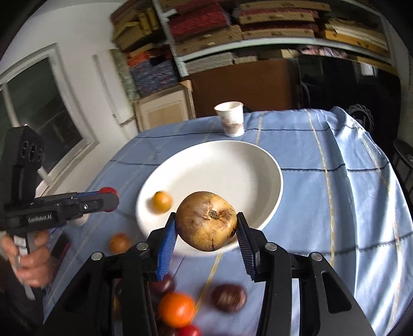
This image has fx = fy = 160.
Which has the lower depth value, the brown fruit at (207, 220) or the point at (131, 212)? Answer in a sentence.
The brown fruit at (207, 220) is closest.
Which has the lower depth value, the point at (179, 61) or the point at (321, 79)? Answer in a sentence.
The point at (321, 79) is closest.
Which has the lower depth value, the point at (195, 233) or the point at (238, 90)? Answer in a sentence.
The point at (195, 233) is closest.
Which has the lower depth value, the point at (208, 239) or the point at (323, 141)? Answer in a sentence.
The point at (208, 239) is closest.
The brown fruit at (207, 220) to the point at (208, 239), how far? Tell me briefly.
Roughly 1.4 centimetres.
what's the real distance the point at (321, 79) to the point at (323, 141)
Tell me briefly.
~82.4 centimetres
